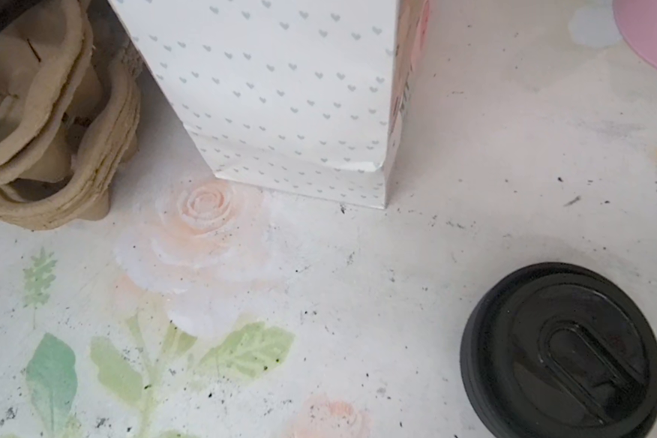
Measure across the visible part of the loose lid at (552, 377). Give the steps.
Real span ≈ 8.7 cm
Edges: (494, 436), (630, 300)
Span in pixels = √((630 − 494)² + (436 − 300)²) = 192 px
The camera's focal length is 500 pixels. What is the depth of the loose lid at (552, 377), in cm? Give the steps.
Depth = focal length × real span ÷ span in pixels = 500 × 8.7 ÷ 192 = 22.7 cm
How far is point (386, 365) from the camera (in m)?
0.27
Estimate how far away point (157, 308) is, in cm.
29.9
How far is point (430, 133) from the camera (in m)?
0.32
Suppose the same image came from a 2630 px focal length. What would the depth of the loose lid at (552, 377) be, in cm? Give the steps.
Depth = focal length × real span ÷ span in pixels = 2630 × 8.7 ÷ 192 = 119.2 cm
